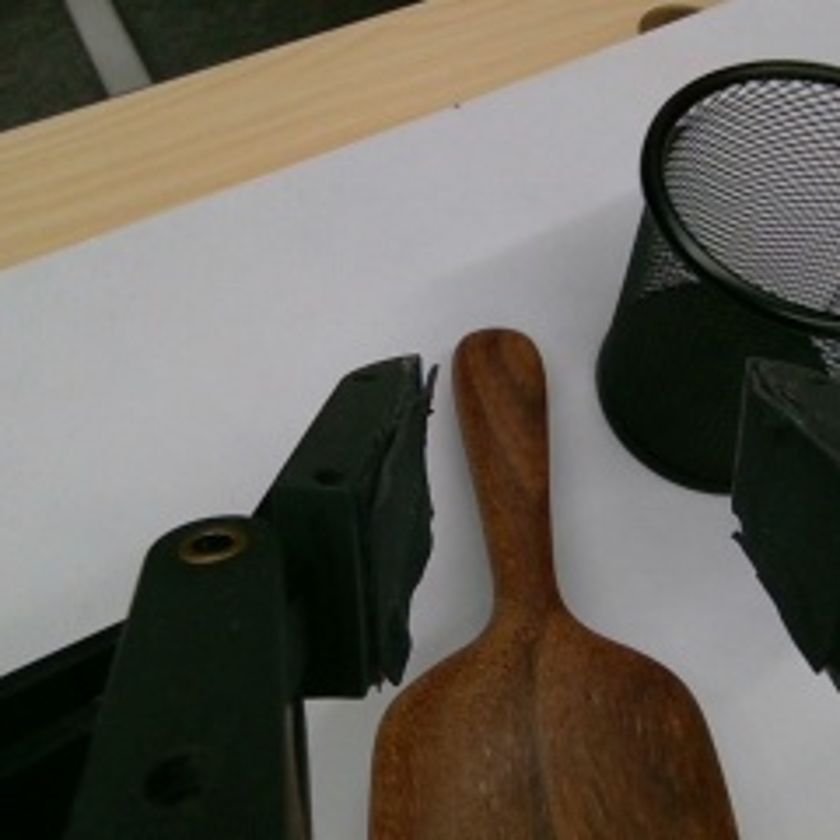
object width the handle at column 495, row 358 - 2 cm
